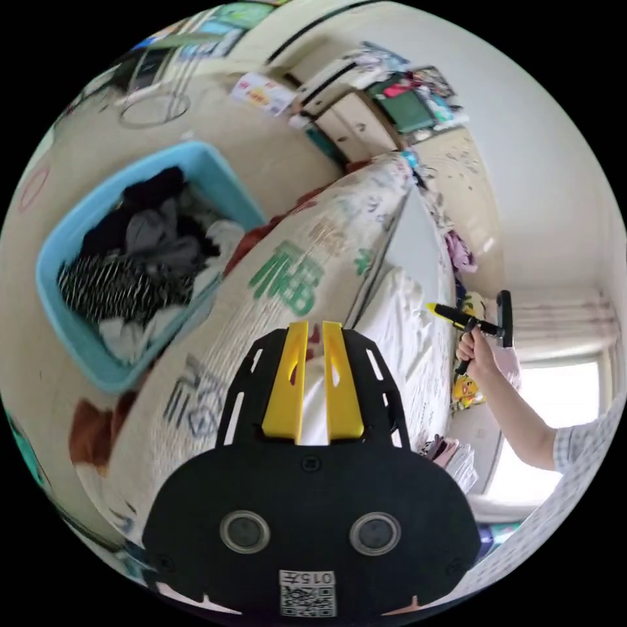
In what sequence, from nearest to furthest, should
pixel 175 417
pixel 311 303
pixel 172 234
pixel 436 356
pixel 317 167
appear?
pixel 175 417, pixel 311 303, pixel 172 234, pixel 436 356, pixel 317 167

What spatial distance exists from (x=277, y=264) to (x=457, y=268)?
1996mm

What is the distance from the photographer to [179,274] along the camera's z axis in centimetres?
38.4

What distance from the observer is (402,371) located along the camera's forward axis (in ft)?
1.47

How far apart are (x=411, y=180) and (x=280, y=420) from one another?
1.35 m

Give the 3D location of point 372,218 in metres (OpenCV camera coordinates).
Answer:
(0.156, -0.285, 0.451)

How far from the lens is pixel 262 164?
0.74 meters

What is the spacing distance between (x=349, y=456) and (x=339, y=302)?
28.7 cm

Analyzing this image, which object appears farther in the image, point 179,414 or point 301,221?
point 301,221

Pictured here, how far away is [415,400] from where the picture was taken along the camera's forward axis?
51.1cm

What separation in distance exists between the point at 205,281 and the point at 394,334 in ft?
1.65

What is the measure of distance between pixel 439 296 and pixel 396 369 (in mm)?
777

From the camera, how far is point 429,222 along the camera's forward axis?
38.18 inches

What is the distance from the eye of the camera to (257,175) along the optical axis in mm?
730

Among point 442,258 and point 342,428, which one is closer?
point 342,428

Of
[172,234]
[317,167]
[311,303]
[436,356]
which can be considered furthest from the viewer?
[317,167]

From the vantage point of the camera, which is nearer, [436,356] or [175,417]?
[175,417]

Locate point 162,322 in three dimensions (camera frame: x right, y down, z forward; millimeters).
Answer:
(-365, 4, 343)

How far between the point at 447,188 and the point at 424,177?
450 millimetres

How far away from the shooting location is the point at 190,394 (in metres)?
0.16

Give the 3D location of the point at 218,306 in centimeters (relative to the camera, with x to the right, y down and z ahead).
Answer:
(-12.1, -1.8, 20.8)

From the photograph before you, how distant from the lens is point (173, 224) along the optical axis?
0.37m

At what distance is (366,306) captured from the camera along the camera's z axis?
34.4 centimetres
